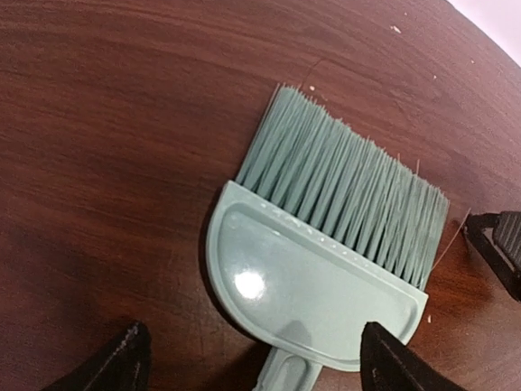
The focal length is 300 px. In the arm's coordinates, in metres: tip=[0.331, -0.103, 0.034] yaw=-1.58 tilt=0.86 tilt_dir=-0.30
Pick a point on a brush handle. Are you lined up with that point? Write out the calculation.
Brush handle: pixel (286, 378)
Going straight down, the gripper lands at: (237, 333)
Error right in the image ~ 0.019 m
Error up in the image ~ -0.020 m
Image right, in the arm's axes = (cos(yaw), sin(yaw)) = (cos(-1.58), sin(-1.58)) = (-0.009, -1.000)
Image up, in the arm's axes = (-sin(yaw), cos(yaw)) = (1.000, -0.009)
Move = error right * image right + error up * image up = 0.019 * (-0.009, -1.000) + (-0.020) * (1.000, -0.009) = (-0.020, -0.019) m
New position = tip + move = (0.331, -0.103) + (-0.020, -0.019) = (0.311, -0.122) m
Length of the move = sqrt((-0.020)**2 + (-0.019)**2) = 0.028 m
Lined up (within 0.02 m)? 0.028 >= 0.02, so no
